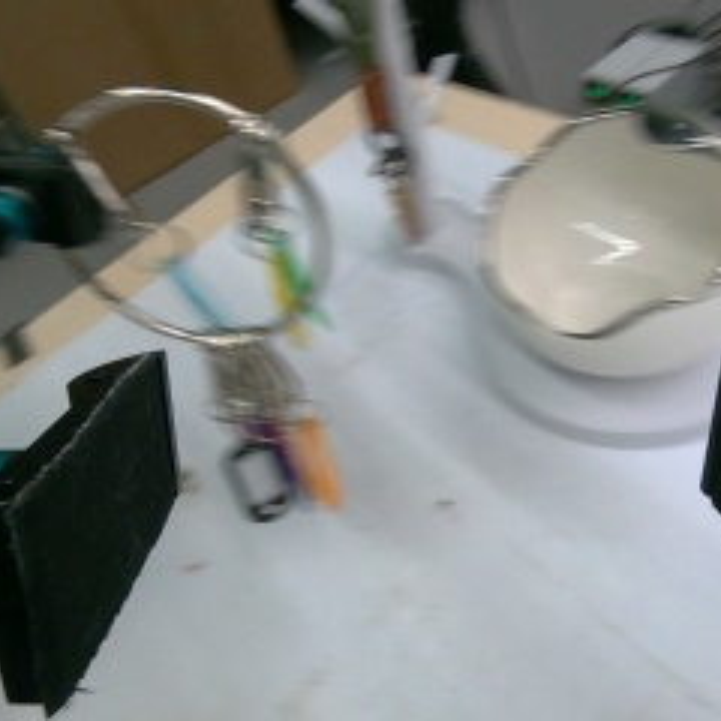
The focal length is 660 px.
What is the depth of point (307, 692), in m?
0.292
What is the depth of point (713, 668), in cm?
26.0
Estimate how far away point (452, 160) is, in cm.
51.1
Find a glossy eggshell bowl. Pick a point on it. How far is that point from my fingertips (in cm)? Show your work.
Where the fingertips would meet: pixel (423, 397), depth ≈ 11.2 cm
Glossy eggshell bowl: pixel (626, 253), depth ≈ 36.8 cm
Ahead = object depth − fingertip depth = 36.8 − 11.2 = 25.6 cm
Right of the fingertips ≈ 13.5 cm
Down from the fingertips ≈ -6.6 cm
Distance = √(ahead² + right² + down²) = √(25.6² + 13.5² + (-6.6)²) = 29.7 cm
